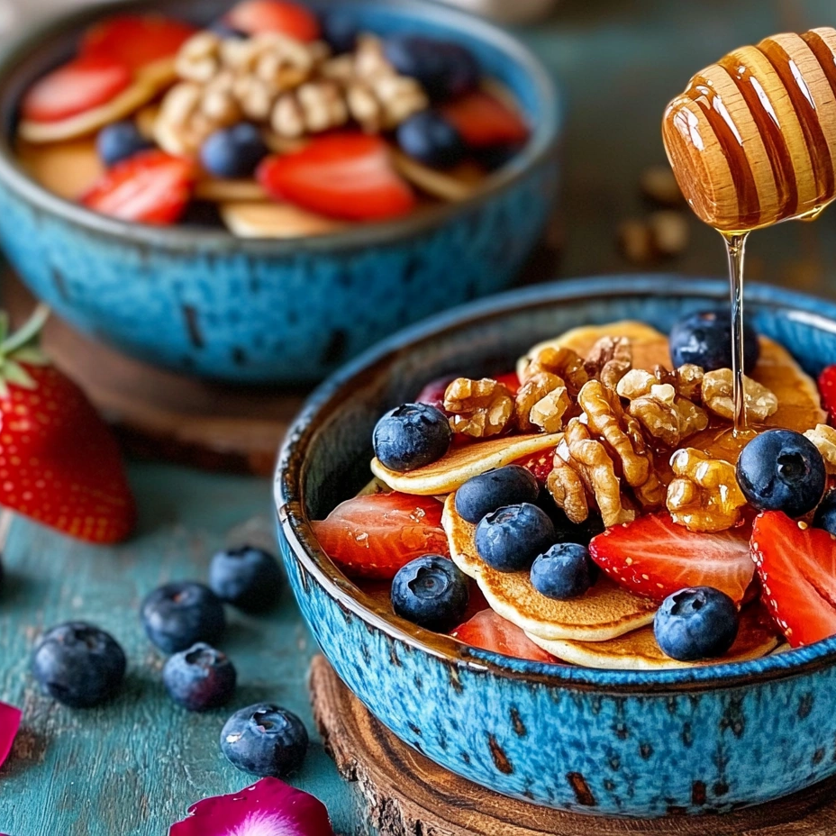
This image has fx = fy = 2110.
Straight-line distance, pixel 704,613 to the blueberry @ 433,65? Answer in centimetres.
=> Roughly 21.4 centimetres.
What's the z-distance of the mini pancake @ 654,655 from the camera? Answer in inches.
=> Roughly 14.2 inches.
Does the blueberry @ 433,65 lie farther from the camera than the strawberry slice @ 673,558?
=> Yes.
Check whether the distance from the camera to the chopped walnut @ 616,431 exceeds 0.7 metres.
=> No.
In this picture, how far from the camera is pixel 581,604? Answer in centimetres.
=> Roughly 36.6 centimetres.
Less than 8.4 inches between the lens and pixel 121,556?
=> No.
